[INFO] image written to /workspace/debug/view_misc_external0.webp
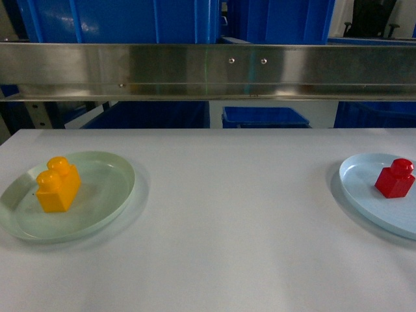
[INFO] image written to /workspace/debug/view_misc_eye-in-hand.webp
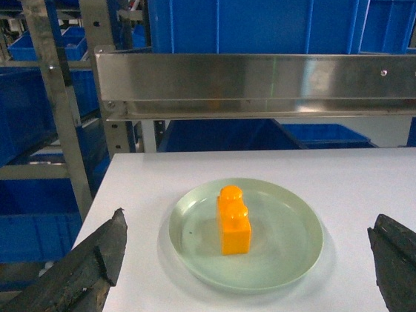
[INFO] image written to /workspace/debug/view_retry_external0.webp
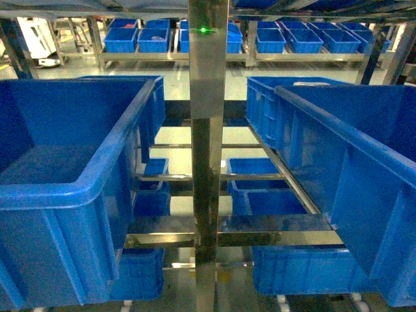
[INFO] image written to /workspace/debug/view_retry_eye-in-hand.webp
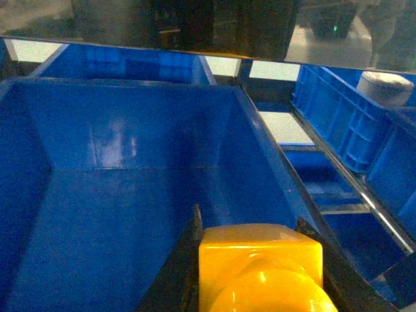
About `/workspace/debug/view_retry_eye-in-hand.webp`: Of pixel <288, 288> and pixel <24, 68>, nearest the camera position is pixel <288, 288>.
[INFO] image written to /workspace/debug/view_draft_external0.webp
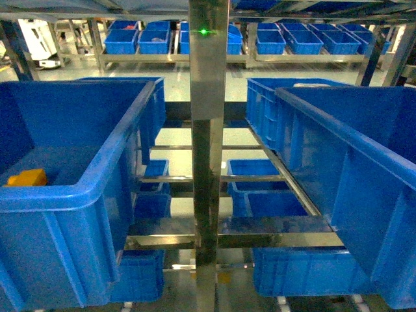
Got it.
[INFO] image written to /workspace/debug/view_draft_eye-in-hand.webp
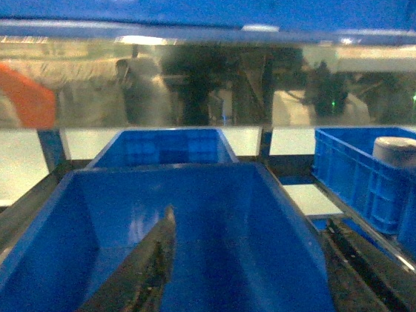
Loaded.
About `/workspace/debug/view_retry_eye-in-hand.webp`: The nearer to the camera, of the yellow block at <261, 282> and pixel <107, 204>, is the yellow block at <261, 282>.
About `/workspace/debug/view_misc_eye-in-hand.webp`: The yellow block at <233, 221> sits 0.32 metres from the camera.
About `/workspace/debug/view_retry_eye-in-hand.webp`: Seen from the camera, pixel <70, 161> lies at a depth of 0.54 metres.
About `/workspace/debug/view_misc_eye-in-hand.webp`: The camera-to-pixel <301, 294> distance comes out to 0.29 metres.
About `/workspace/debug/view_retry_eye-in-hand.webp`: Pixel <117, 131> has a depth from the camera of 0.52 metres.
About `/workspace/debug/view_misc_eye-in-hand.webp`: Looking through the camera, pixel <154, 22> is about 0.44 metres away.
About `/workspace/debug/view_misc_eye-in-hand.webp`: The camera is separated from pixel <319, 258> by 0.31 metres.
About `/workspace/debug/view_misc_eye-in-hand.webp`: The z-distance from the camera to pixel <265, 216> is 0.39 metres.
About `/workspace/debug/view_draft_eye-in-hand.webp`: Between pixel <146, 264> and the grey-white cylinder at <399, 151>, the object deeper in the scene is the grey-white cylinder at <399, 151>.
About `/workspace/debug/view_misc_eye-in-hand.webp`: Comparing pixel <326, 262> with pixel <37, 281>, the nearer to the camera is pixel <37, 281>.
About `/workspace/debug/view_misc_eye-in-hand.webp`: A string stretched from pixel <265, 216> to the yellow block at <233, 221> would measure 0.09 metres.
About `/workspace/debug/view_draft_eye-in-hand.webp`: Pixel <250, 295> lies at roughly 0.49 metres from the camera.
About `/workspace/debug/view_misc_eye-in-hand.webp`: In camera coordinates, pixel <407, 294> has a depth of 0.08 metres.
